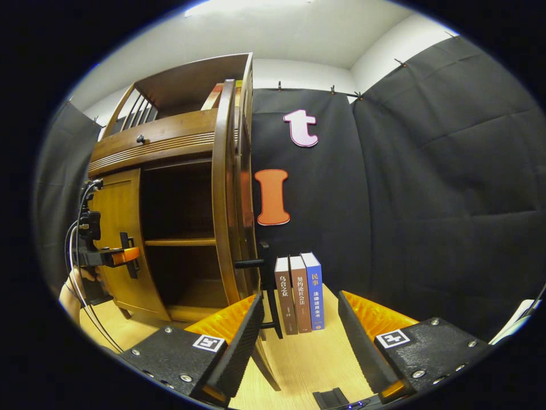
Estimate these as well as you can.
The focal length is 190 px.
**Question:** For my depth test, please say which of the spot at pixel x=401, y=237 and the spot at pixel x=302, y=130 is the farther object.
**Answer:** The spot at pixel x=302, y=130 lies farther out.

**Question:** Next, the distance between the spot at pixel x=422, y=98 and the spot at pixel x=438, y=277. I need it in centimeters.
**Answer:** About 95.6 cm apart.

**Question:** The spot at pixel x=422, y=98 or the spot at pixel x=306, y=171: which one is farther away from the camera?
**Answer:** The spot at pixel x=306, y=171, by depth.

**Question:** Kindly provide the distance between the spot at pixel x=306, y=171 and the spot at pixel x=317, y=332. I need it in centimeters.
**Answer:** Somewhere around 88.9 cm.

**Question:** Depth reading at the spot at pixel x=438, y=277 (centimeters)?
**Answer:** It's 48.2 cm away.

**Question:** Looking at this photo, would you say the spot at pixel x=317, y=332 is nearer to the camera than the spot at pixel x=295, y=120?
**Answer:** yes

